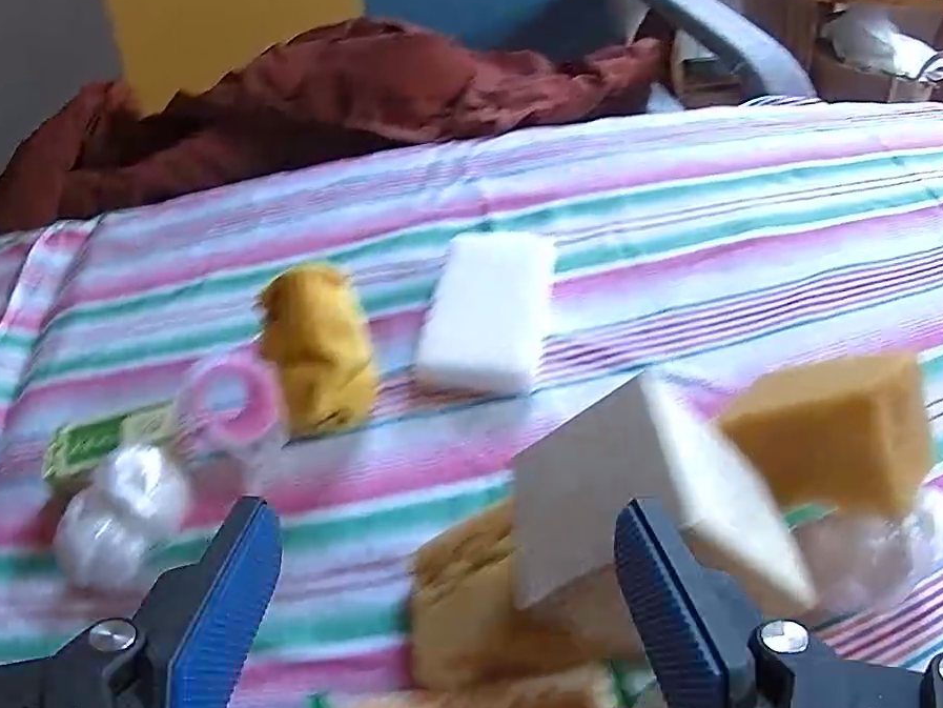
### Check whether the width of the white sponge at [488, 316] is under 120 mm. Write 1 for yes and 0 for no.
1

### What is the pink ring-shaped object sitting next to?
It is next to a rumpled mustard-yellow bundle, which stands just to its right.

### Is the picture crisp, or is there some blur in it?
The picture is somewhat blurry, with soft edges on many of the objects.

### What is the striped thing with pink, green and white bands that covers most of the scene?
It is a striped cloth spread out over the surface.

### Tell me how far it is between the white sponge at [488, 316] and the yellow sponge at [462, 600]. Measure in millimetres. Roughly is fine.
150

